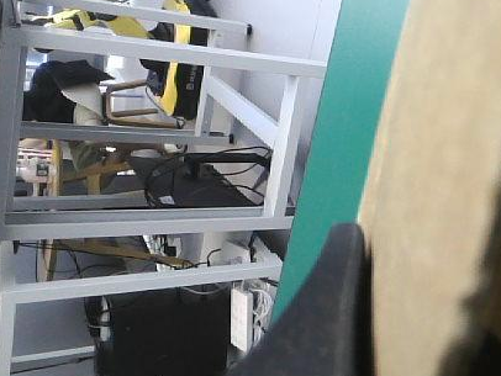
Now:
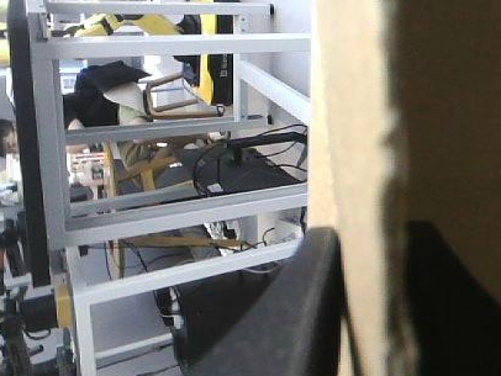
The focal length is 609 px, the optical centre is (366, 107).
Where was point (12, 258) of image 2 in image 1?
out of view
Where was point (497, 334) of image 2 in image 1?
on the gripper
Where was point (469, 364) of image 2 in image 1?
on the gripper
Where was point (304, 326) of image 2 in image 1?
on the gripper
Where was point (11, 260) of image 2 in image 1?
out of view
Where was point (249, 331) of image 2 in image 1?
on the gripper
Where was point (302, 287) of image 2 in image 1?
on the gripper
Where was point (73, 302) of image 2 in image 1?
out of view
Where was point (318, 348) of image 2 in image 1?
on the gripper
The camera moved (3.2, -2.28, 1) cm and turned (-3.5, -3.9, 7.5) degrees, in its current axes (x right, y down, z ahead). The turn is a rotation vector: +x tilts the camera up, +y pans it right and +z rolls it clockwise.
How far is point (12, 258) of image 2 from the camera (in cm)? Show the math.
In image 1: out of view, so can't triangulate
Depth by eye ≈ 186.4 cm
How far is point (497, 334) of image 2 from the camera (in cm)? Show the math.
In image 1: it moves with the camera, so can't triangulate
Depth by eye ≈ 7.7 cm
